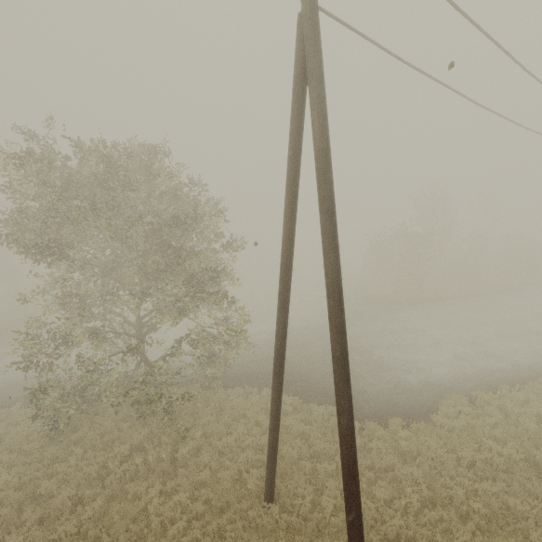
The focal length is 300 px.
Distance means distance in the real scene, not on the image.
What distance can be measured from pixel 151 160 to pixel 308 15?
29.7 feet

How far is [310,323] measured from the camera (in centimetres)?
2287

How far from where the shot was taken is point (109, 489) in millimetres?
9119

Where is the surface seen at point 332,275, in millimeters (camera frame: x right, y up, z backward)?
(877, -72, -4221)

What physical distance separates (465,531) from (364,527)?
2.33 meters

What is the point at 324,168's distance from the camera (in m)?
4.06

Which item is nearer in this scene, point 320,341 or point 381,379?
point 381,379

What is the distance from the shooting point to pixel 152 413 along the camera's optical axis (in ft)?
36.8

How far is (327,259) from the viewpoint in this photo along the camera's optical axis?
13.8 ft

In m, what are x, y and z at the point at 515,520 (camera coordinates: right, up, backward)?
(5.98, -6.09, -7.05)

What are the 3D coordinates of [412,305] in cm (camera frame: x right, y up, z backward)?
(1210, -297, -2519)

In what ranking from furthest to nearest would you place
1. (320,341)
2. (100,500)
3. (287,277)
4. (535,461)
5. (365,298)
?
1. (365,298)
2. (320,341)
3. (535,461)
4. (100,500)
5. (287,277)

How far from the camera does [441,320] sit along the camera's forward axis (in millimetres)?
21570

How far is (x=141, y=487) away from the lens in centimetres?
904

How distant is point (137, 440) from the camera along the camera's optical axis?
35.4ft

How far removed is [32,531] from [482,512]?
1202cm

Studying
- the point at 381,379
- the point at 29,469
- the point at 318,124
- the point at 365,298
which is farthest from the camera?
the point at 365,298

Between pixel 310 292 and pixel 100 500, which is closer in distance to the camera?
pixel 100 500

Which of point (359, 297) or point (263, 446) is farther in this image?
point (359, 297)

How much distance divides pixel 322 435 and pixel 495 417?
650 centimetres
